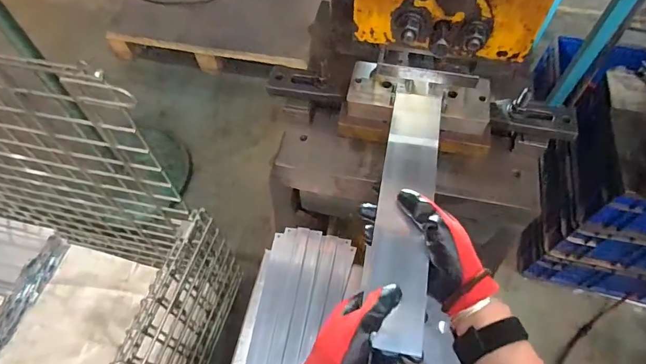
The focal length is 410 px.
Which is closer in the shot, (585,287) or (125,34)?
(585,287)

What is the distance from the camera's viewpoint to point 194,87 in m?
1.541

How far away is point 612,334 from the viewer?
3.558ft

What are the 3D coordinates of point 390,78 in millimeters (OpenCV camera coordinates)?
(93, -142, 564)

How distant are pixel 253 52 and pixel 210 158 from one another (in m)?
0.413

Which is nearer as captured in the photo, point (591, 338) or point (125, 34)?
point (591, 338)

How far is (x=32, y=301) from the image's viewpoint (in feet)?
3.361

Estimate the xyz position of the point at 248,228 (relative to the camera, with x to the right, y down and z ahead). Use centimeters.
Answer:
(-24.3, 15.1, 136.2)

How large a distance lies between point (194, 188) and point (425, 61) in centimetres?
104.5

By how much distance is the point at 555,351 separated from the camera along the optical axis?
109.7cm

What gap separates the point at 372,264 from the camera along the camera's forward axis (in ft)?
1.445

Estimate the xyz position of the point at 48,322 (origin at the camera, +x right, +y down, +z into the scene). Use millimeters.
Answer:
(-664, 340, 1028)

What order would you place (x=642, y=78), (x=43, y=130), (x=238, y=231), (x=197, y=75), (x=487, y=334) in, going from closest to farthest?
(x=487, y=334), (x=43, y=130), (x=642, y=78), (x=238, y=231), (x=197, y=75)

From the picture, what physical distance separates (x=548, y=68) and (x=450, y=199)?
34.21 inches

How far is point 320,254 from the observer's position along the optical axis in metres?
0.656

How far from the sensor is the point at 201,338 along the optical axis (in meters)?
0.898

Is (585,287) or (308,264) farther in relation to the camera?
(585,287)

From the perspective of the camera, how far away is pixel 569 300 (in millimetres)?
1146

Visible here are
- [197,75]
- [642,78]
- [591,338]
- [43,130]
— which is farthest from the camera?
[197,75]

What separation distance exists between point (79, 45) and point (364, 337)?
7.733 ft

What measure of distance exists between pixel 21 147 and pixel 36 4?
5.284 ft

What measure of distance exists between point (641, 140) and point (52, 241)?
1.326 meters

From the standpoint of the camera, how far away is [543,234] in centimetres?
108.0
